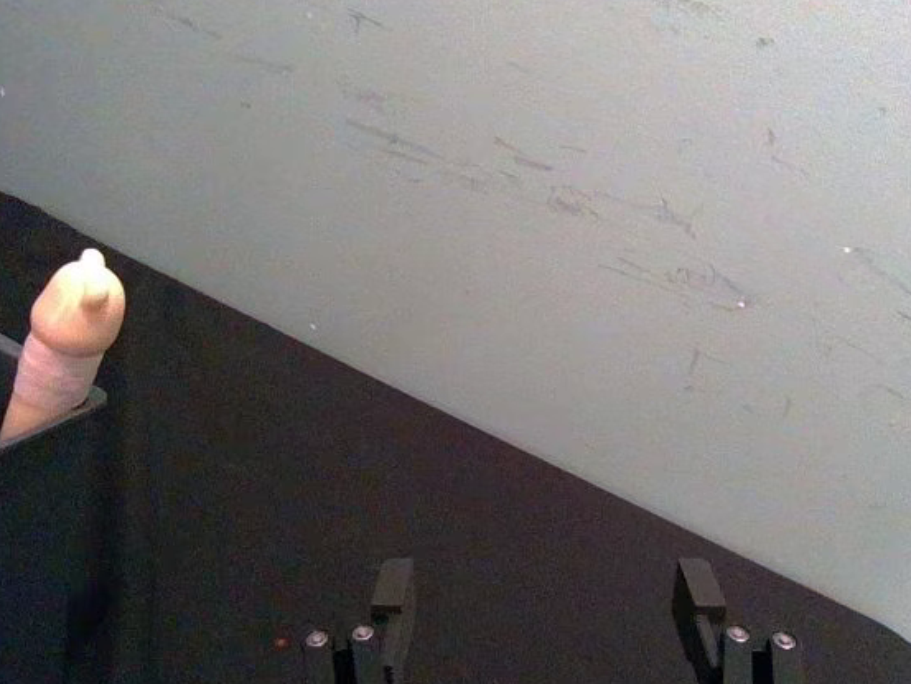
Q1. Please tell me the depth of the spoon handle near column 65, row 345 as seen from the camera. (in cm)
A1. 14.2 cm.

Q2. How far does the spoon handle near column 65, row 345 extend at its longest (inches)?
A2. 1.8 in.

